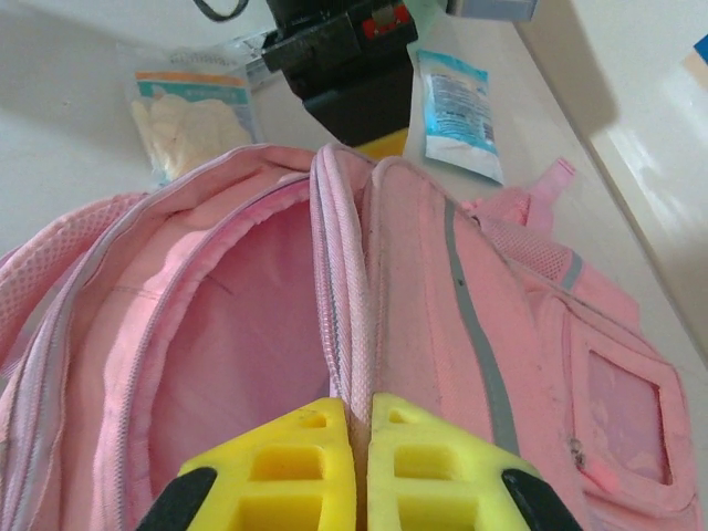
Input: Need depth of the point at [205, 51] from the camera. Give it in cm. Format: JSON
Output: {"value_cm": 35.2}
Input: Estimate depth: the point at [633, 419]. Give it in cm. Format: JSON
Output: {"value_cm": 30.0}
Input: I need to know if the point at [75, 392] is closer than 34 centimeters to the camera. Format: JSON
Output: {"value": true}
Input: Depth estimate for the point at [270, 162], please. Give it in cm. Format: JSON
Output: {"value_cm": 23.6}
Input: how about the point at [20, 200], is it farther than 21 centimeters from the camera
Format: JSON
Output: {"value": true}
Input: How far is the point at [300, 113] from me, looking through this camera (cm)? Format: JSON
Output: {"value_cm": 38.2}
